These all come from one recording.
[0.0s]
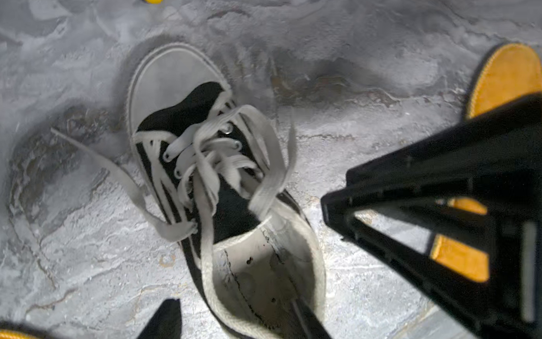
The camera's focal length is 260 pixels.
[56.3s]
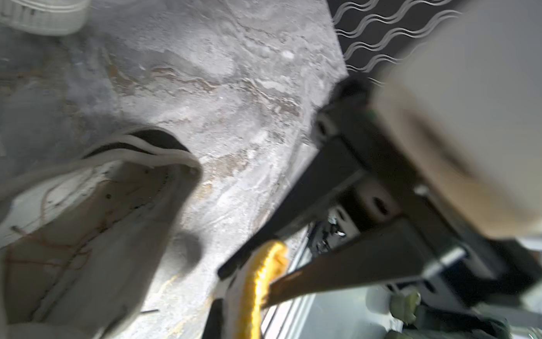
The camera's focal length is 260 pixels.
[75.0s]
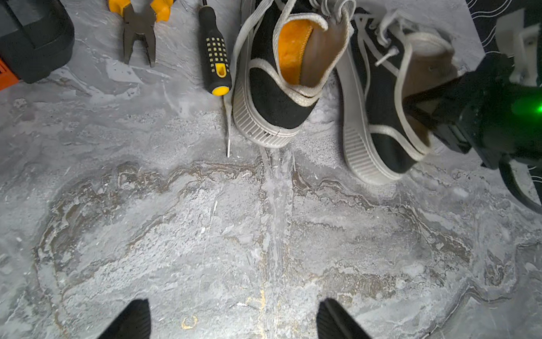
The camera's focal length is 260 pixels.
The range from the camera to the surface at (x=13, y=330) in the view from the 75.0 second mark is 6.7 in.
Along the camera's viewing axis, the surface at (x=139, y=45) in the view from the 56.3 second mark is 9.1 in out.
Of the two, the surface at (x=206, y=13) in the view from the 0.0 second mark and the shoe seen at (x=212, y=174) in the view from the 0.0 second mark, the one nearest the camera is the shoe seen at (x=212, y=174) in the view from the 0.0 second mark.
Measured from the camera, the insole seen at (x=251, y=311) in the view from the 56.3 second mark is 3.4 in away.
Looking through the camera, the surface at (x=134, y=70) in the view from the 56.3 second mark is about 8.9 in away.
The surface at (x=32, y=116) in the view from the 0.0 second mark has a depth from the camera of 7.7 in.
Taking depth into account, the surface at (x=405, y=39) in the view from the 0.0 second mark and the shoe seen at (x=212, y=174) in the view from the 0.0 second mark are 9.1 in apart.
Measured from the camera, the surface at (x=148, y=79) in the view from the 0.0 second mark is 8.2 in away.
